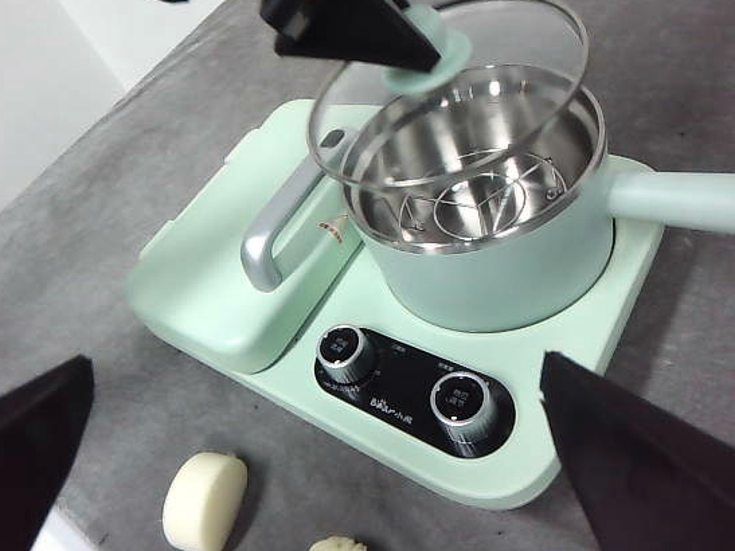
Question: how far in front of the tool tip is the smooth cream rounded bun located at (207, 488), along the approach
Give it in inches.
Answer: 8.0 in

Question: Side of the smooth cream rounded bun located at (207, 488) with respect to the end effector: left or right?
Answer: left

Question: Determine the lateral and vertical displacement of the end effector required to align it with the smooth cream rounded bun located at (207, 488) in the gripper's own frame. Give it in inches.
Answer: 2.8 in to the left / 9.0 in down

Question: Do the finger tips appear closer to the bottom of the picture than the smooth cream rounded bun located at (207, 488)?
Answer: no

